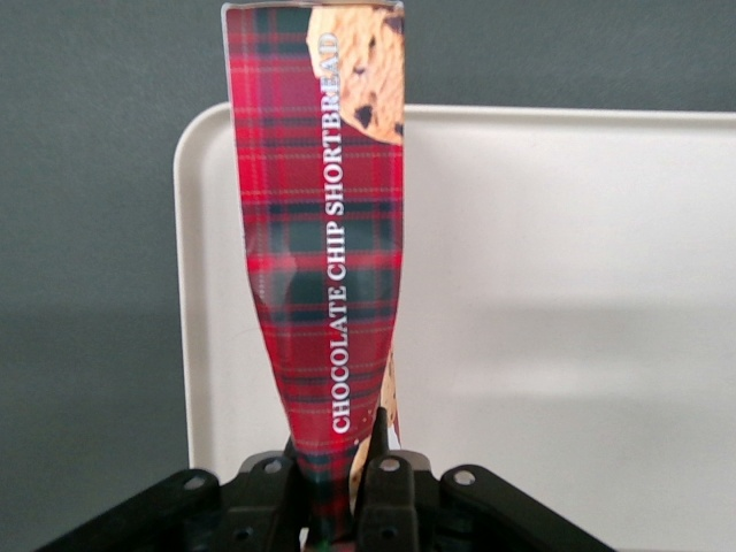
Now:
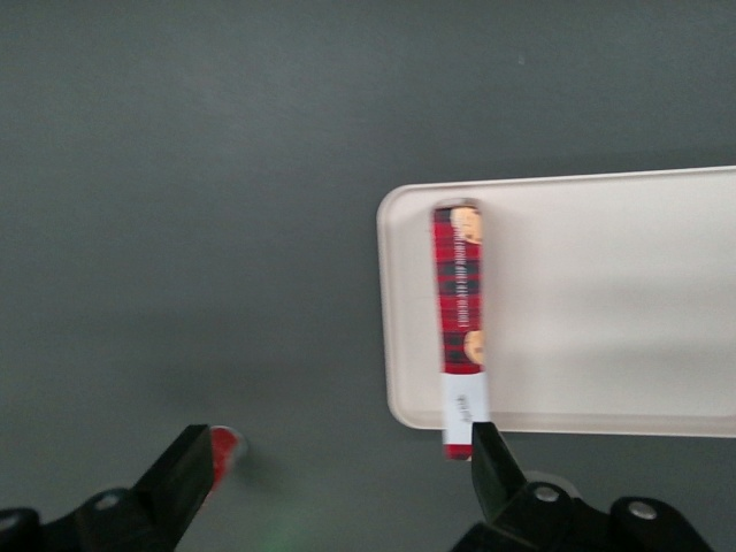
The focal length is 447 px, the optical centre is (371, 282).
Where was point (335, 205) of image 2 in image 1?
[131, 149]
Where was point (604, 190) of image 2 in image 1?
[609, 153]
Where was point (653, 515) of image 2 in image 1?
on the gripper
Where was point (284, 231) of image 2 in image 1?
[33, 194]
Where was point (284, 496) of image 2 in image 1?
out of view
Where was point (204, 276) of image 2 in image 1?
out of view
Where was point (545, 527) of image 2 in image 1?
on the gripper
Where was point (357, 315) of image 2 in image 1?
[171, 357]
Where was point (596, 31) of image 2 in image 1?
out of view
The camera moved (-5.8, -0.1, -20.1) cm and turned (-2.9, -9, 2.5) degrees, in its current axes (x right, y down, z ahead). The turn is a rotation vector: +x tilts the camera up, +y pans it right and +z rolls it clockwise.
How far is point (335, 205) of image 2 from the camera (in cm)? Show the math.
Match in image 1: (131, 149)
Lens distortion: small
Without the rotation = (131, 149) rotated by (2.9, 9, -2.5) degrees = (207, 143)
Parallax in x = 207 - 335 = -128 px
Pixels from centre = 207 - 371 = -164 px
Depth = (focal length * move right - pixels from centre * move ahead) / parallax = (447 * (-5.8) - (-164) * (-20.1)) / (-128) = (-2592.6 - 3296.4) / (-128) = -5889 / (-128) = 46.0 cm
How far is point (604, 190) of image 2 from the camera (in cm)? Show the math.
Match in image 1: (609, 153)
Lens distortion: small
Without the rotation = (609, 153) rotated by (2.9, 9, -2.5) degrees = (706, 100)
Parallax in x = 706 - 604 = 102 px
Pixels from centre = 706 - 371 = 335 px
Depth = (focal length * move right - pixels from centre * move ahead) / parallax = (447 * (-5.8) - 335 * (-20.1)) / 102 = (-2592.6 - (-6733.5)) / 102 = 4140.9 / 102 = 40.6 cm
